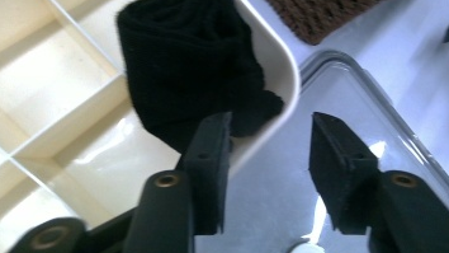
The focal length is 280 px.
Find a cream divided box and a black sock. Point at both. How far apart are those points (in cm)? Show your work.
Cream divided box: pixel (57, 74), depth ≈ 16.2 cm
Black sock: pixel (190, 74), depth ≈ 11.2 cm
Offset across the image ≈ 9.0 cm
Depth offset = 16.2 - 11.2 = 5.0 cm
Straight-line distance = sqrt(offset across the image^2 + depth offset^2) = sqrt(9.0^2 + 5.0^2) = 10.3 cm
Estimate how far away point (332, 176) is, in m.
0.082
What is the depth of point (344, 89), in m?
0.230
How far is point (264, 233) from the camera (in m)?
0.191
